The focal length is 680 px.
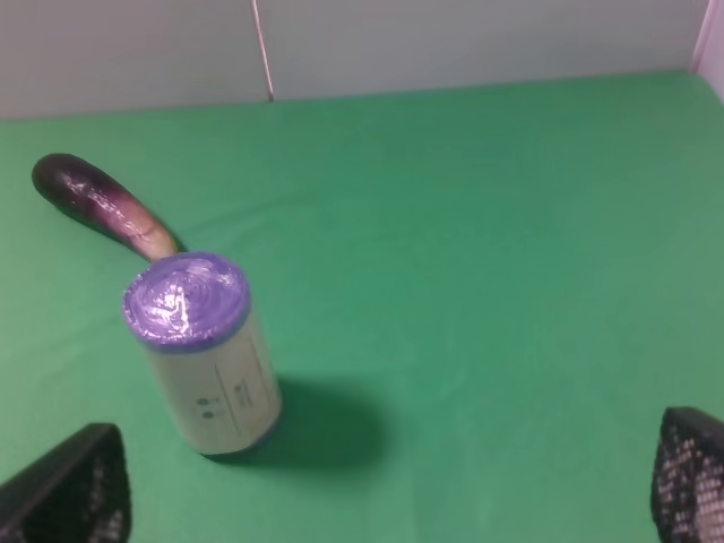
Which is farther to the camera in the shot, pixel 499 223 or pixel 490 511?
pixel 499 223

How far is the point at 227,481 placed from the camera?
1.297 ft

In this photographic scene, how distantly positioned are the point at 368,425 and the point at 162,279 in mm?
154

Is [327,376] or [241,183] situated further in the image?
[241,183]

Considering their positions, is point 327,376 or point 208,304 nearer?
point 208,304

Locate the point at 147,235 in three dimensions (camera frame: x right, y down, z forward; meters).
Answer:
(-0.158, -0.030, 0.509)

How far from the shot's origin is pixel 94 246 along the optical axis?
1.804 ft

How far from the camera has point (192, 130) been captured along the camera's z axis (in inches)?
26.03

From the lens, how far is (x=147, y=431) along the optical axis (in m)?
0.423

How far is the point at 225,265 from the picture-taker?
0.354 m

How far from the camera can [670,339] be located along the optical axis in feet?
1.462

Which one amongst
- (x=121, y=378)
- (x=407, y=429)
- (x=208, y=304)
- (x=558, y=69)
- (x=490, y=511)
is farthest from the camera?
(x=558, y=69)

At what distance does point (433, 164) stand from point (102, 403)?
1.089 ft

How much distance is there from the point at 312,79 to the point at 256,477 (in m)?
0.421

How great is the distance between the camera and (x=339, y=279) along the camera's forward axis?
1.657ft

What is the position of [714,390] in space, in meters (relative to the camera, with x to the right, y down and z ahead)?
(0.214, 0.069, 0.415)

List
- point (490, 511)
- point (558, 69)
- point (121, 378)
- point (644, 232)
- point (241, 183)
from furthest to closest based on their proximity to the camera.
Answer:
point (558, 69)
point (241, 183)
point (644, 232)
point (121, 378)
point (490, 511)

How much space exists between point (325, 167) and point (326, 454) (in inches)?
11.24

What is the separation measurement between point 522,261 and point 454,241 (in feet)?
0.178

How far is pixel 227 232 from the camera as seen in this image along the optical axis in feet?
1.811

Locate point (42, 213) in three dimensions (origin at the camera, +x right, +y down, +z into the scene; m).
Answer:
(-0.269, -0.054, 0.583)

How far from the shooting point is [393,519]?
37.2cm

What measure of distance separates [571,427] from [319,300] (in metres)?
0.191
